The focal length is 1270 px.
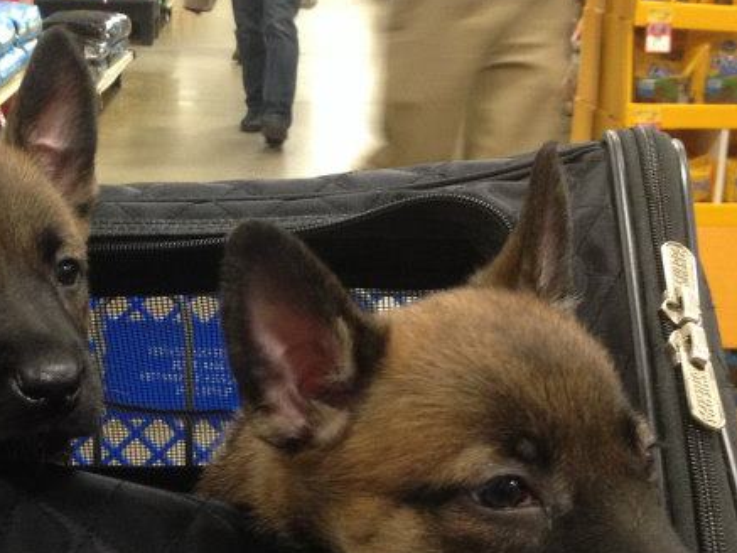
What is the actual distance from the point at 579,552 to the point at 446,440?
14 cm

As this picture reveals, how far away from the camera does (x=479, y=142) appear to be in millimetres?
2868

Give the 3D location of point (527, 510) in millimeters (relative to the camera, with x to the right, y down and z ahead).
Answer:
(130, 196, 1088)

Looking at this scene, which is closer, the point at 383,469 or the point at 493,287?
the point at 383,469

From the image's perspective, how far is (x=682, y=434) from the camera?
1173mm

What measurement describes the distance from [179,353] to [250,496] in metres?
0.59

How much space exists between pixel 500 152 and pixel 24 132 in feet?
4.43

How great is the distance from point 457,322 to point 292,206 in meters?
0.49

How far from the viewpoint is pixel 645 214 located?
4.56 feet

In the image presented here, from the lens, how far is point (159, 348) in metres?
1.87

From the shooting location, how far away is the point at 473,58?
2.78 metres

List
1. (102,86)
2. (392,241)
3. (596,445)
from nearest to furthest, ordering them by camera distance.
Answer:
(596,445), (392,241), (102,86)

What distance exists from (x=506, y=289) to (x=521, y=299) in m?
0.05

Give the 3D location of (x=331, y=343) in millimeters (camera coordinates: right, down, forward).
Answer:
(-35, 62, 1187)

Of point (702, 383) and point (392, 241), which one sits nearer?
point (702, 383)

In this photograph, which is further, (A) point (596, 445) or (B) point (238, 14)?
(B) point (238, 14)

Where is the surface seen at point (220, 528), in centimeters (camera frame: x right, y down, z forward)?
(-14, 25, 123)

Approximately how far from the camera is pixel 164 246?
1.65 m

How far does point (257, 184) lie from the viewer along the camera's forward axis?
5.62 feet

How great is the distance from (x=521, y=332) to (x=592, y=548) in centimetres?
21

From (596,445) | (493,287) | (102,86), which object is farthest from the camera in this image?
(102,86)

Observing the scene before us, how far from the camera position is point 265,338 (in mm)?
1172

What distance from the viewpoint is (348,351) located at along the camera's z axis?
1.18 metres
